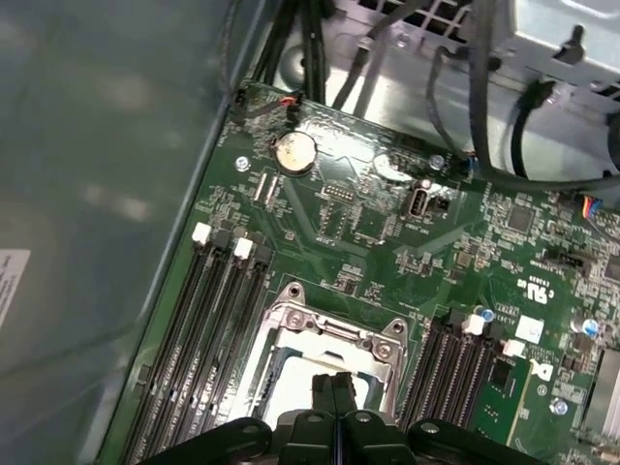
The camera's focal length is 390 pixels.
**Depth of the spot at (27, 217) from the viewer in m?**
The spot at (27, 217) sits about 0.086 m away.

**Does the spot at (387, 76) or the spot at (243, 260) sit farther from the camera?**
the spot at (387, 76)

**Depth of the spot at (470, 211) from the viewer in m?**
That's 0.202 m.

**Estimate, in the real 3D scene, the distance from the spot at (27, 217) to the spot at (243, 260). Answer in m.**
That's roughly 0.105 m.

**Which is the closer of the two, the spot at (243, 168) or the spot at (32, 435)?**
The spot at (32, 435) is nearer.

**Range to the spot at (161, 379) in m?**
Close to 0.188 m.

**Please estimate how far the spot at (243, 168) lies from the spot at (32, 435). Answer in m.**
My estimate is 0.137 m.

